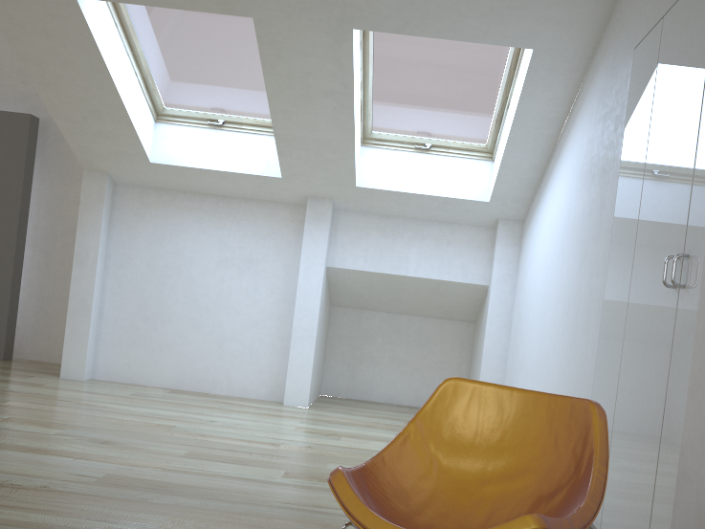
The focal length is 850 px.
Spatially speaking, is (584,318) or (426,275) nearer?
(584,318)

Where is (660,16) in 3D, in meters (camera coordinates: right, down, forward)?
(1.30, -1.04, 3.61)

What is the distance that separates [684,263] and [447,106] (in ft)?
11.9

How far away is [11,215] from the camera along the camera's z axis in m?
7.83

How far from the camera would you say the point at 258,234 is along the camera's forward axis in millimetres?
7148

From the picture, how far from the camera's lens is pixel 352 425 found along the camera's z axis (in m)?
6.22

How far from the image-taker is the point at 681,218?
2952 millimetres

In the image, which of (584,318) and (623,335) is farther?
(584,318)

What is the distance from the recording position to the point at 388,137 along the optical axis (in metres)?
6.69

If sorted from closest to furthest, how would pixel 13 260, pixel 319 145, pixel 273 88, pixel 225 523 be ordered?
pixel 225 523, pixel 273 88, pixel 319 145, pixel 13 260

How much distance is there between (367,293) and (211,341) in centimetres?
143

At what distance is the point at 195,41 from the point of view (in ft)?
19.6

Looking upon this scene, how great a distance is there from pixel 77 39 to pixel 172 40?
0.72 m

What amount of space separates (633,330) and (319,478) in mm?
1772

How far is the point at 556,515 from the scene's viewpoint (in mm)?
2188

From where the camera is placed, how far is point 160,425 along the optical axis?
5.30 m

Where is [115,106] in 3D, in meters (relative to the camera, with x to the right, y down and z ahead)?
(-1.68, -1.11, 6.16)

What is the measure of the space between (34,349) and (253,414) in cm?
296

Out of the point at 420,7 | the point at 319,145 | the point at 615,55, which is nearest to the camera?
the point at 615,55

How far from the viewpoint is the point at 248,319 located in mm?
7120

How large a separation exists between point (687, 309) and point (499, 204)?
3954mm

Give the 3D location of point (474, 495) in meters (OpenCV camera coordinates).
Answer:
(0.35, 0.67, 2.41)

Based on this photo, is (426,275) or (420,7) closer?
(420,7)
